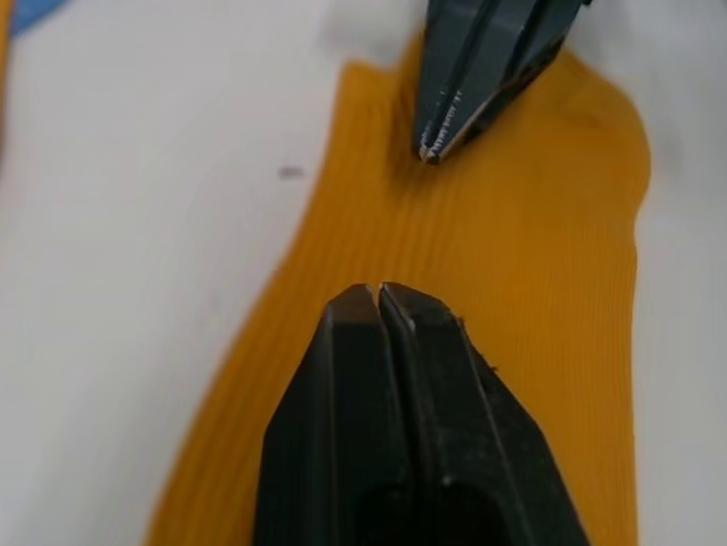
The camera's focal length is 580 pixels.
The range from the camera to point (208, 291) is 0.136 metres.
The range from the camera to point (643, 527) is 0.106 metres.
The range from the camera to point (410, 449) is 0.064 metres.
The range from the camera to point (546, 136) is 0.162 metres.
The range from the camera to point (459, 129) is 0.122 metres.
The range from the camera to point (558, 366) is 0.122 metres.
